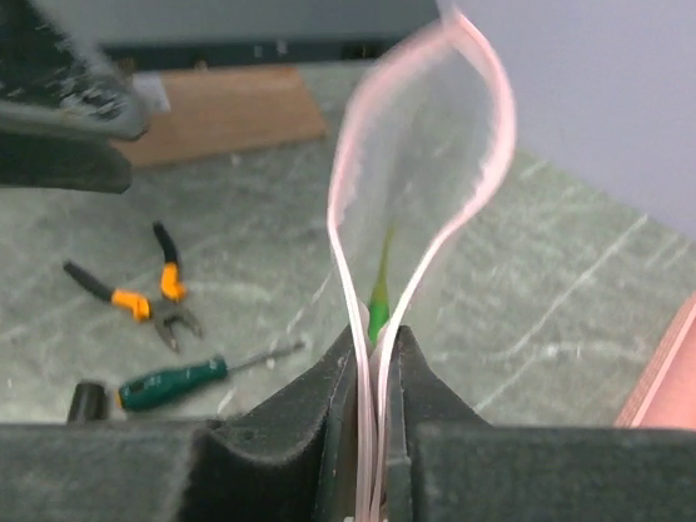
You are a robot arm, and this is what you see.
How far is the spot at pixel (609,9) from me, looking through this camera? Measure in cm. 56.2 centimeters.
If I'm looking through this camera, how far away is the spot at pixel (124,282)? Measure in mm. 535 millimeters.
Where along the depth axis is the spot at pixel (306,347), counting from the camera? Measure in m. 0.518 meters.
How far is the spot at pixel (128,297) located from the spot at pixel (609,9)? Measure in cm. 57.0 centimeters.
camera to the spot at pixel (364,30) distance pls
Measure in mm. 430 millimeters.
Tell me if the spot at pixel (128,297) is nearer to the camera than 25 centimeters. Nope.
